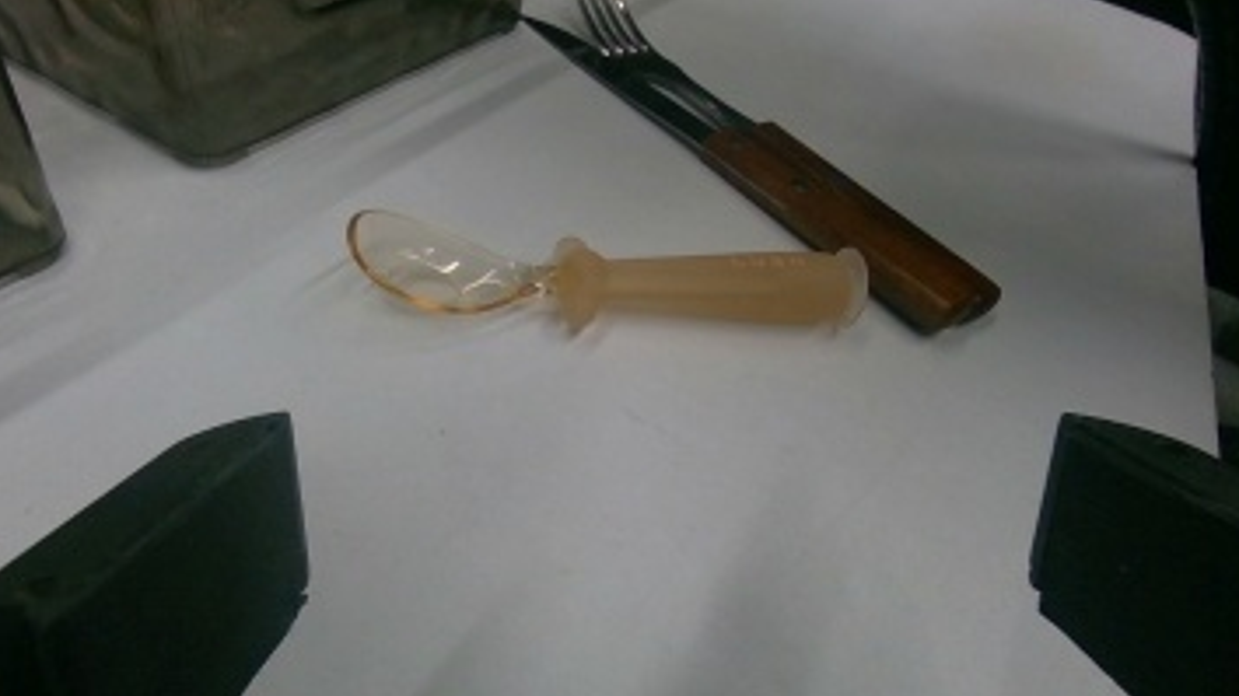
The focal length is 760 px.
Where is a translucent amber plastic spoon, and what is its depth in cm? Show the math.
Position in the image: (771, 288)
Opposite edges: (356, 260), (861, 302)
Apparent size = sqrt((861 - 356)^2 + (302 - 260)^2) = 507 px
True size: about 12.9 cm
Depth = focal length * true size / apparent size = 760 * 12.9 / 507 = 19.3 cm
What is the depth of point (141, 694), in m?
0.063
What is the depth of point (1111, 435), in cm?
7.5
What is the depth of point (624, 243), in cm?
21.2
